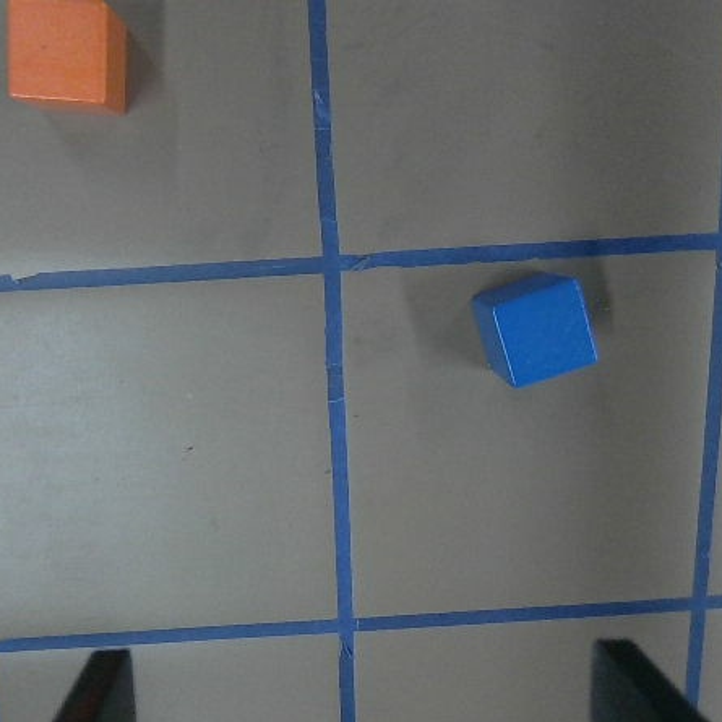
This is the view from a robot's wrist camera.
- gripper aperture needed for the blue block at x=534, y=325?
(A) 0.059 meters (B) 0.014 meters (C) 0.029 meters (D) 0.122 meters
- A
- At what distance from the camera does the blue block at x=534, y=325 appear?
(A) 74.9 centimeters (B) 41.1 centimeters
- B
